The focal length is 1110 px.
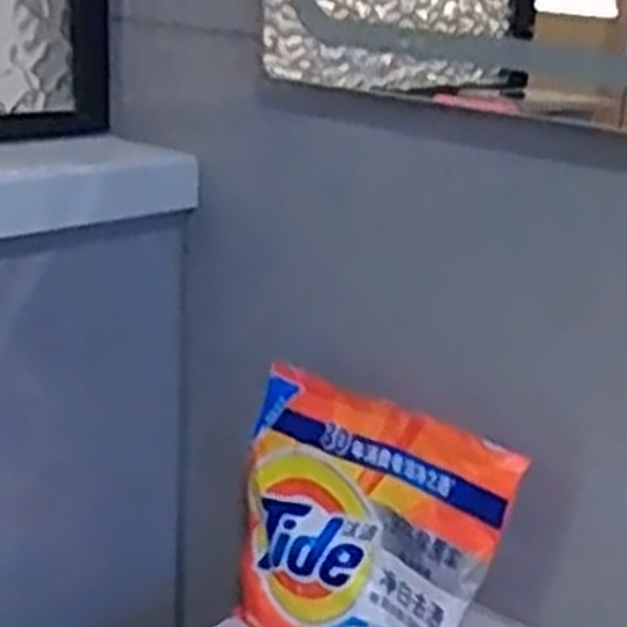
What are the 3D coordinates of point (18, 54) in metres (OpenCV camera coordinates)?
(-0.184, -0.161, 0.733)

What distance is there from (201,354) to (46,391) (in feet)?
0.36

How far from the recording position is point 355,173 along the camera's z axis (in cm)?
66.8

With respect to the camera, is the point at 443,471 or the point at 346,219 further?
the point at 346,219

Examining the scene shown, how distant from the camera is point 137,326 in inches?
29.13

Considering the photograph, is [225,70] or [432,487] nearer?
[432,487]

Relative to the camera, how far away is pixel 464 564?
0.59 m

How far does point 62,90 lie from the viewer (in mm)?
774

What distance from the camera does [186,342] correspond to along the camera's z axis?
766 millimetres

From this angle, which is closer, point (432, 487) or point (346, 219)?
point (432, 487)

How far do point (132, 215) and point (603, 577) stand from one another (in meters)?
0.36

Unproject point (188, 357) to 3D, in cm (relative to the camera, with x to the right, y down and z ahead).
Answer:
(-8.5, 3.1, 76.5)

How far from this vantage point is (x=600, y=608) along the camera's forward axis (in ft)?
2.02

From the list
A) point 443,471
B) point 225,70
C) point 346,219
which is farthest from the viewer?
point 225,70

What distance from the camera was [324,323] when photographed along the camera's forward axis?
72.5 cm

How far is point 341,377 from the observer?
727 mm

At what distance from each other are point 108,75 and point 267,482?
0.30 metres

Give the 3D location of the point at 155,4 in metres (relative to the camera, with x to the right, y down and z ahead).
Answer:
(-0.105, -0.206, 0.784)

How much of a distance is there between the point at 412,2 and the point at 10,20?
442mm

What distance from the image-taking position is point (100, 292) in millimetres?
709

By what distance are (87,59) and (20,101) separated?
0.06m

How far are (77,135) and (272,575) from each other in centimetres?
31.6

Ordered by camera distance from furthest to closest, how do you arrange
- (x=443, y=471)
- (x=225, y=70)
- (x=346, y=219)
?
(x=225, y=70) → (x=346, y=219) → (x=443, y=471)
